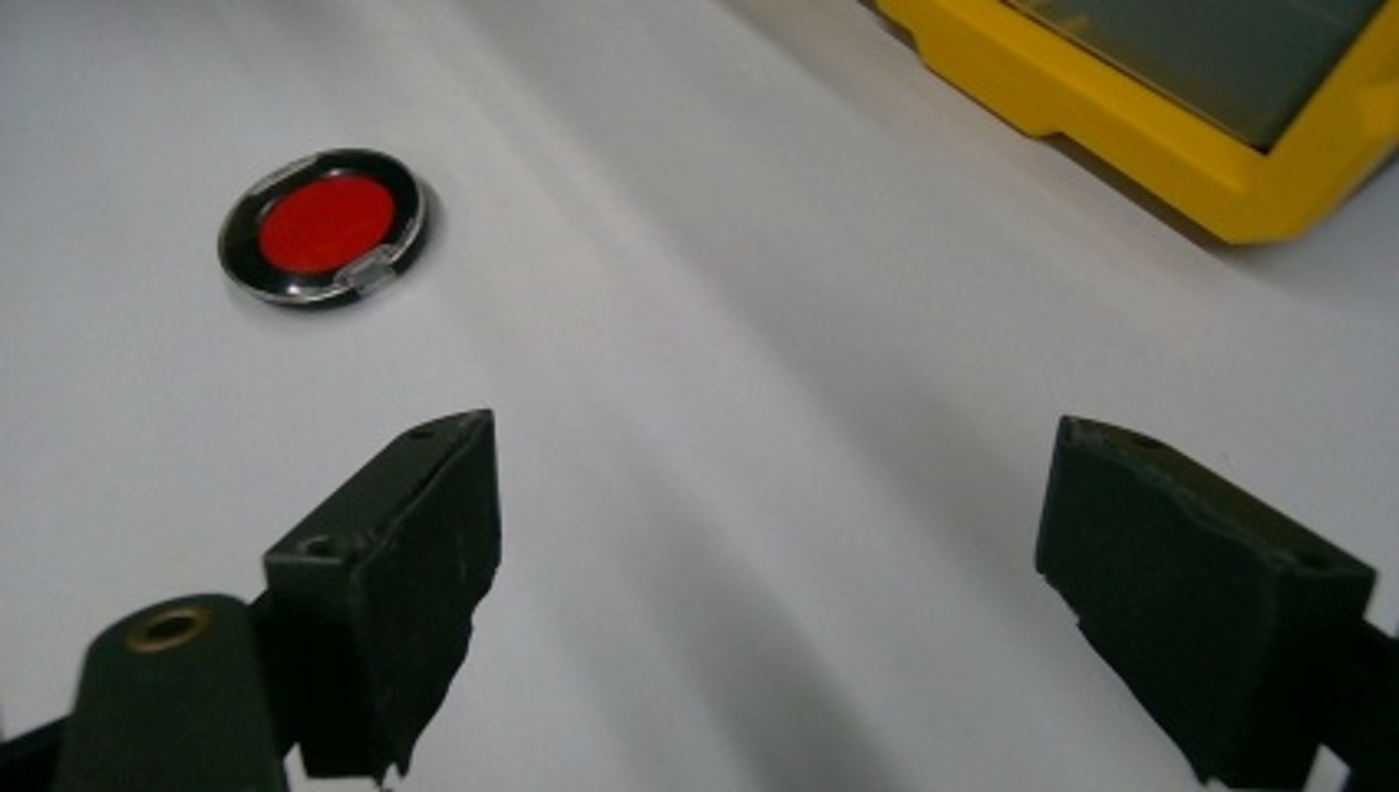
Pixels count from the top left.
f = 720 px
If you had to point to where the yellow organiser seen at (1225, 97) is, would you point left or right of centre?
right
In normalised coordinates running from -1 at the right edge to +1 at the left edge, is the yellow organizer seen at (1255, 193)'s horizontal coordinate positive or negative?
negative
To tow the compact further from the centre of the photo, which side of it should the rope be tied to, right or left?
left
